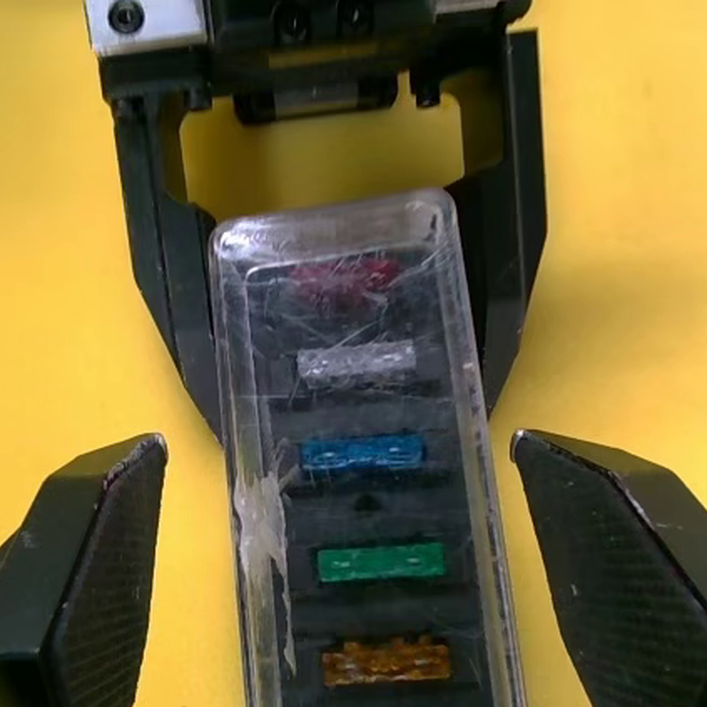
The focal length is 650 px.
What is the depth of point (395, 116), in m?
0.154
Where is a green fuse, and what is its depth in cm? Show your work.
Position in the image: (422, 559)
Edge pixels: (318, 566), (443, 559)
Size in pixels = √((443 − 318)² + (566 − 559)²) = 125 px
True size ≈ 2.0 cm
Depth = focal length × true size ÷ size in pixels = 650 × 2.0 ÷ 125 = 10.4 cm
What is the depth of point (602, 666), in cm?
8.0
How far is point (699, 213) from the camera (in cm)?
14.4
